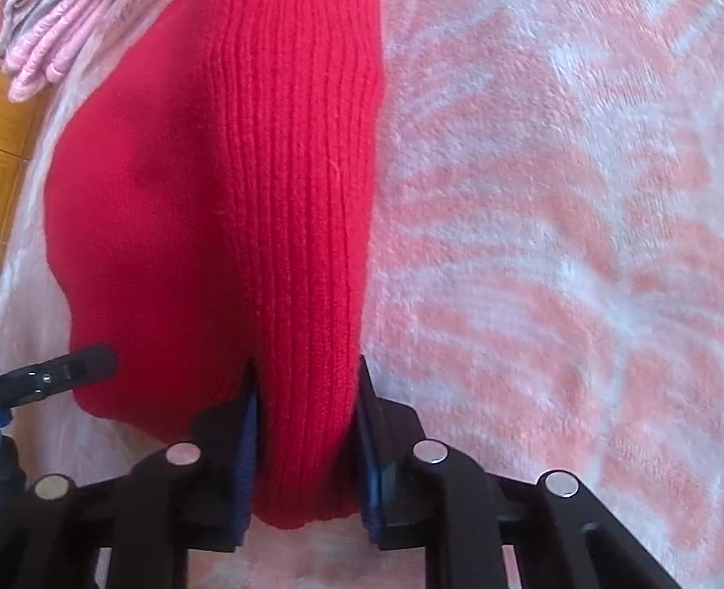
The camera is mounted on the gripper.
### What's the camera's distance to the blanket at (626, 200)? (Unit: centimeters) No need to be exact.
11 cm

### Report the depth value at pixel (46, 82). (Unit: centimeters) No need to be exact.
60 cm

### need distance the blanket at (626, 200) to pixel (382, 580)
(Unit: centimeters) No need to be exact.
14 cm

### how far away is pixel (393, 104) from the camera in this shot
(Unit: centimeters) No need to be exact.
16 cm

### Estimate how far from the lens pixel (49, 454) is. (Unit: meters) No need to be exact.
0.33 m

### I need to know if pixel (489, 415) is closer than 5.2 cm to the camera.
no

